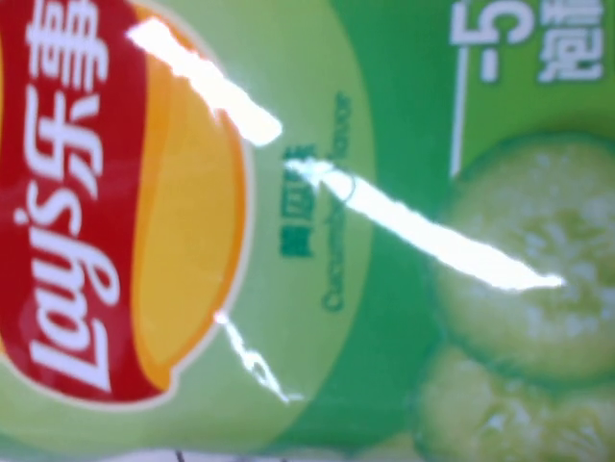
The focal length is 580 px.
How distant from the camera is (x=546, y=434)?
8.3 centimetres

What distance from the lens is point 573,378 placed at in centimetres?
8.0

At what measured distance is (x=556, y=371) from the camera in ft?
0.26

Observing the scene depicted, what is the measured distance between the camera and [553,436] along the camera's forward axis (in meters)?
0.08

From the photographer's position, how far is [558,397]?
81 mm

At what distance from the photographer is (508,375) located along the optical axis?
0.08m

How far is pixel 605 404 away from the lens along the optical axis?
0.08 m
